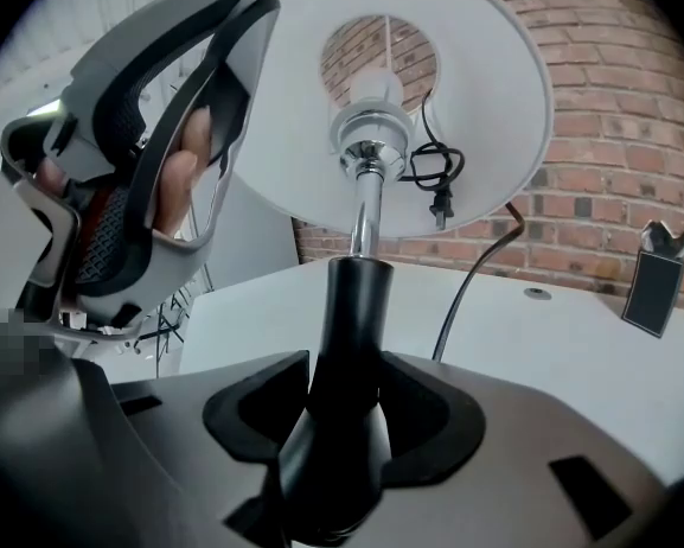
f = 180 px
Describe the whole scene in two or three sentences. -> A gripper is holding a lamp by its black stem, with the lamp's white shade and a dark cord visible beyond it. Behind it are a white tabletop and a brick wall. On the left, a person's fingers show through a grey and black handle.
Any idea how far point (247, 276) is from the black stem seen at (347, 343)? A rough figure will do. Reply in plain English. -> The distance of point (247, 276) from the black stem seen at (347, 343) is about 0.92 m.
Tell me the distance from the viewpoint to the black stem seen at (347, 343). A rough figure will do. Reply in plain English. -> In this image, the depth of the black stem seen at (347, 343) is roughly 0.09 m.
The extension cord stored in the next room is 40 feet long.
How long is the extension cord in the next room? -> 40 feet
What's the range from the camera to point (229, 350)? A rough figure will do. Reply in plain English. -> The distance between the lens and point (229, 350) is 0.26 m.
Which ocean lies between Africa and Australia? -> The Indian Ocean
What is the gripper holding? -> A lamp, by its black stem
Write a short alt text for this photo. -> A gripper holds a white-shaded lamp over a white table near a brick wall.
